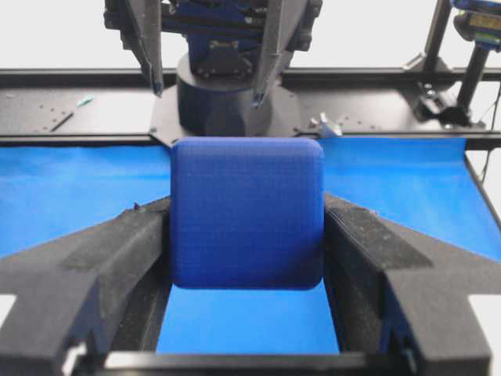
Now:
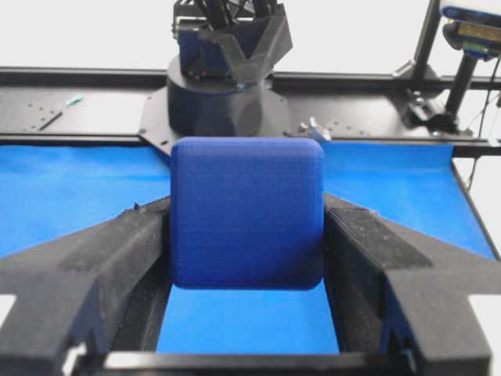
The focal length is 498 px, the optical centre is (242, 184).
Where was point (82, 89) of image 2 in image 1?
[94, 90]
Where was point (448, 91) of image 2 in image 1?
[459, 83]
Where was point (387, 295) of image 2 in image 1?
on the gripper
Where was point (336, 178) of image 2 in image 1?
[347, 174]
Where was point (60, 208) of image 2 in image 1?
[73, 208]
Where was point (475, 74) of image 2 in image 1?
[487, 65]
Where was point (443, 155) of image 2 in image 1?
[456, 148]
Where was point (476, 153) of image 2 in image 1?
[489, 145]
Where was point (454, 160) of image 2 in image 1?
[467, 153]
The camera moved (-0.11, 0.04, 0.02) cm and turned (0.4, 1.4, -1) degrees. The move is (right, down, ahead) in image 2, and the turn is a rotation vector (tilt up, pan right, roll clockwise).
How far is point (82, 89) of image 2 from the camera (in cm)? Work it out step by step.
In image 1: (94, 90)
Lens distortion: small
Corrected for the turn = (94, 90) rotated by (-0.4, -1.4, 1) degrees = (83, 90)
Disparity in x = 83 - 82 = 1 px, too small to triangulate
Depth ≈ 75.9 cm
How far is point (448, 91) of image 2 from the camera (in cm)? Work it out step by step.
In image 1: (459, 83)
Lens distortion: small
Corrected for the turn = (459, 83) rotated by (-0.4, -1.4, 1) degrees = (446, 91)
Disparity in x = 446 - 448 = -2 px, too small to triangulate
Depth ≈ 79.4 cm
